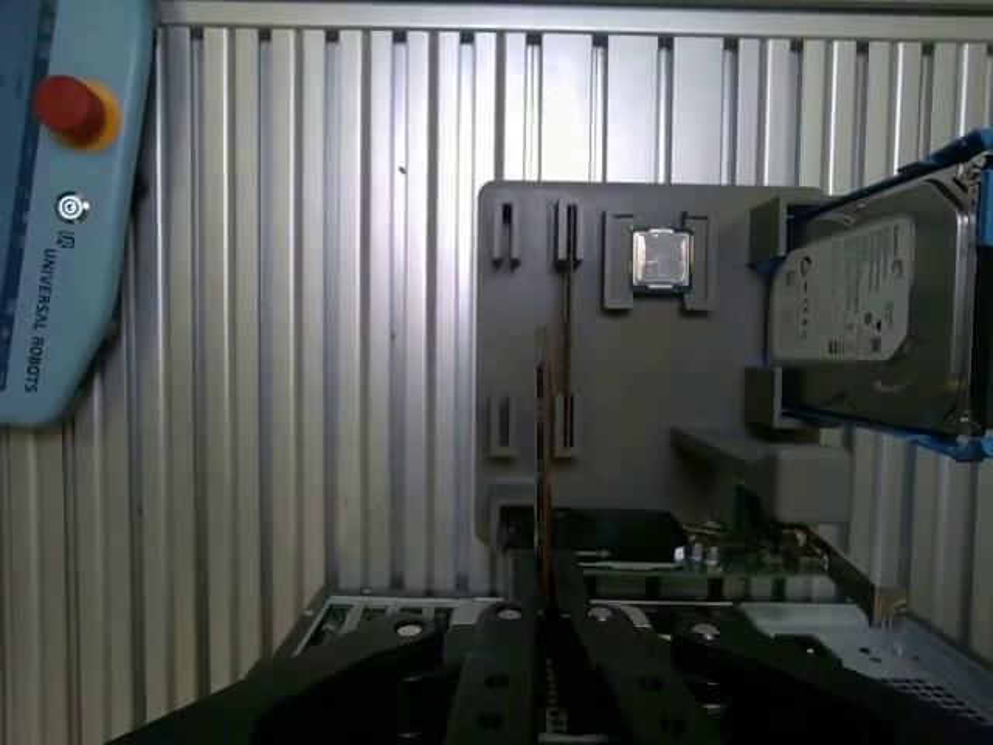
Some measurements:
Q: If the image centre were the origin and the x-axis pointed right, would the red stop button at (70, 109)'s x value be positive or negative?
A) positive
B) negative
A: B
Q: In the camera's view, which way would the red stop button at (70, 109) need to slide to line up with the square silver processor chip at (660, 249): right or left?
A) right
B) left
A: A
Q: Is a right pan the correct fix for the square silver processor chip at (660, 249) being off-centre?
A) yes
B) no
A: A
